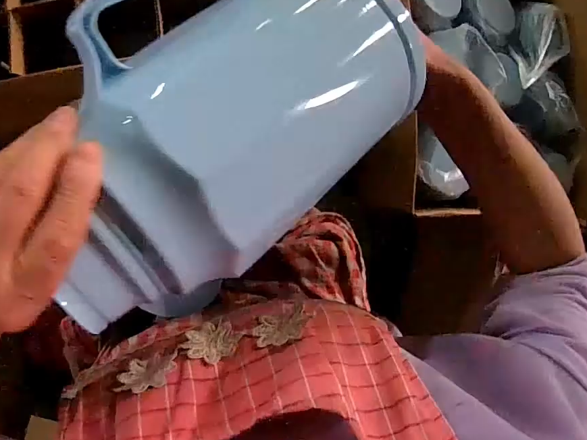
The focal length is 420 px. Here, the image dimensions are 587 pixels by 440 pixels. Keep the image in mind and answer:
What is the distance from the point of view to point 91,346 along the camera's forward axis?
377 millimetres

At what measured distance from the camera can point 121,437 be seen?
198mm

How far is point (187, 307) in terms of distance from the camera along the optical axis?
0.353 metres

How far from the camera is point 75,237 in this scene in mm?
149

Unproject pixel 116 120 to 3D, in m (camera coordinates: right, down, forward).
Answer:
(-0.072, -0.043, 0.162)

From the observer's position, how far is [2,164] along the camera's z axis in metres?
0.138

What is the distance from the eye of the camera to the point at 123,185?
0.524 feet

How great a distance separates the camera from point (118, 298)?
180 millimetres

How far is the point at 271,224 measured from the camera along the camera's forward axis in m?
0.201

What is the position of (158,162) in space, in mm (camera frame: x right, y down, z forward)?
(-54, -24, 162)

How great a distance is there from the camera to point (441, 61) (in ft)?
0.879
